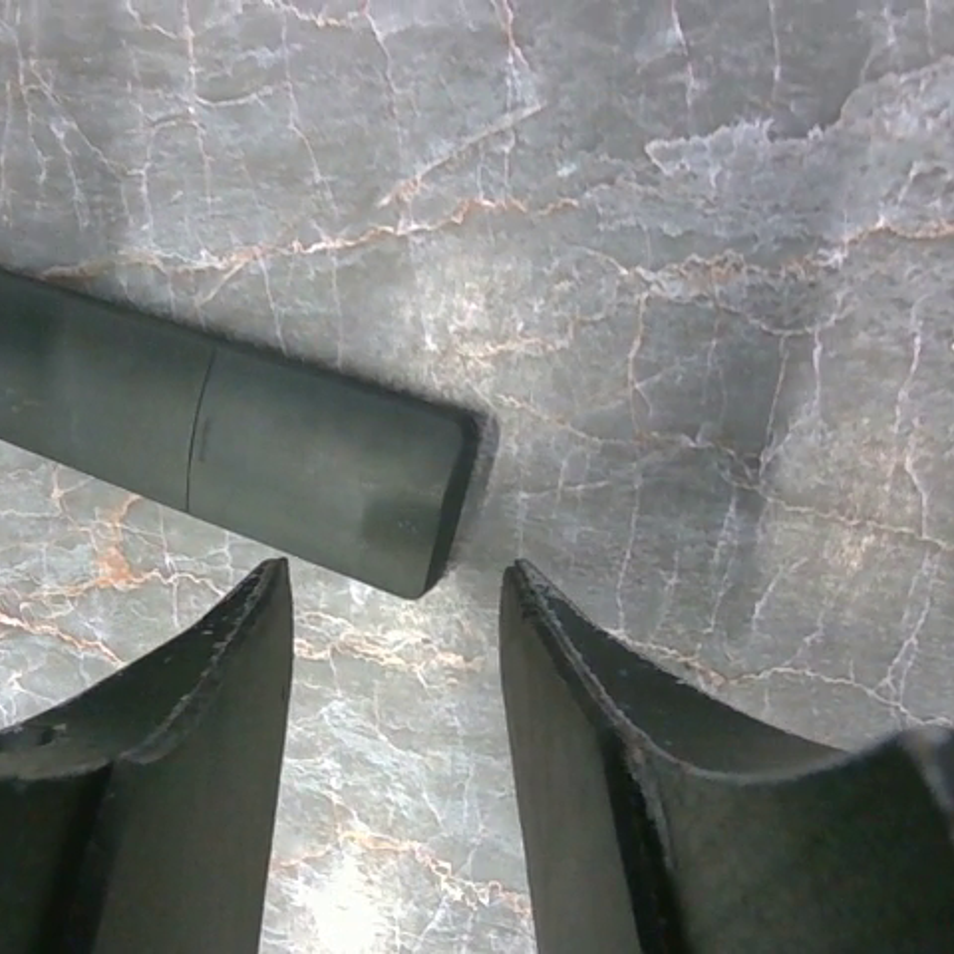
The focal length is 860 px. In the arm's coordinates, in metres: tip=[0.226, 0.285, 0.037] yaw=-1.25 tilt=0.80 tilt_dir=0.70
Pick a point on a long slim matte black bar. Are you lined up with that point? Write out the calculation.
Long slim matte black bar: at (318, 462)
Going straight down, the gripper lands at: (429, 554)
Gap right in the image ≈ -0.023 m
Gap up in the image ≈ 0.017 m
Image right, in the arm's axes = (cos(yaw), sin(yaw)) = (cos(-1.25), sin(-1.25)) = (0.315, -0.949)
Image up, in the arm's axes = (-sin(yaw), cos(yaw)) = (0.949, 0.315)
Move = gap right * image right + gap up * image up = -0.023 * (0.315, -0.949) + 0.017 * (0.949, 0.315) = (0.009, 0.027) m
New position = tip + move = (0.226, 0.285) + (0.009, 0.027) = (0.235, 0.312) m
Length of the move = sqrt(0.009^2 + 0.027^2) = 0.028 m
Lined up (within 0.02 m)? 0.028 >= 0.02, so no
